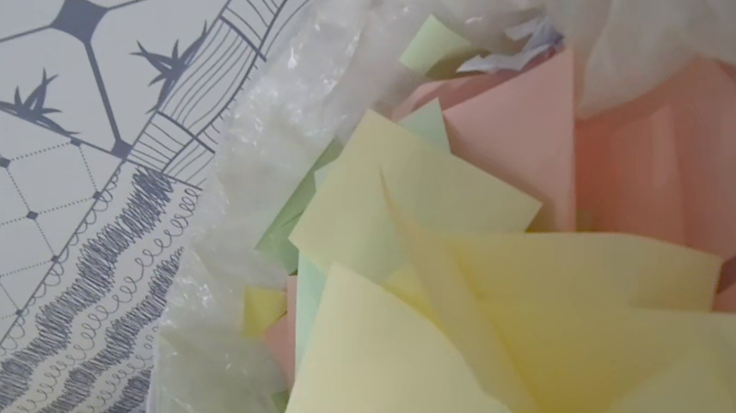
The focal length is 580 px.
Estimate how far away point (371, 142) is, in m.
0.196
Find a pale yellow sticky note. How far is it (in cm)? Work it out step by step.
Position in the image: (617, 270)
Opposite edges: (582, 304), (585, 233)
Span in the image = sqrt((585 - 582)**2 + (304 - 233)**2) = 71 px
True span ~ 1.4 cm
Distance = focal length * true span / span in the image = 580 * 1.4 / 71 = 11.4 cm
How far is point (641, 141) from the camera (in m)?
0.132
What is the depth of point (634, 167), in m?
0.133
